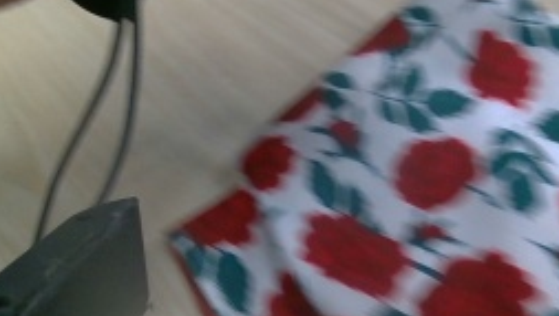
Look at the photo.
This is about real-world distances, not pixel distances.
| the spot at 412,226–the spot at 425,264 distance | 15 mm. |
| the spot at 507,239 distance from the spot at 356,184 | 58 mm. |
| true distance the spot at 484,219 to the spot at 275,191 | 79 mm. |
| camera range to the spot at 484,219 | 169 mm. |
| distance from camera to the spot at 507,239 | 163 mm. |
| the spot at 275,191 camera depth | 186 mm. |
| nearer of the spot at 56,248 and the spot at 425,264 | The spot at 56,248. |
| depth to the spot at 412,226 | 171 mm. |
